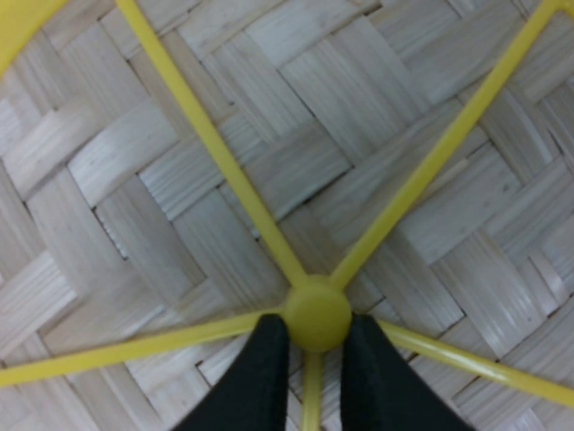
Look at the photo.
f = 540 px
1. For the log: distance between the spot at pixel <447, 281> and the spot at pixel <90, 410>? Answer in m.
0.097
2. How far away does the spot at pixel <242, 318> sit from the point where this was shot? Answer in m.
0.135
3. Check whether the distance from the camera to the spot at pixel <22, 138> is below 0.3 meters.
Yep
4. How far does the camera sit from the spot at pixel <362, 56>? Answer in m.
0.139
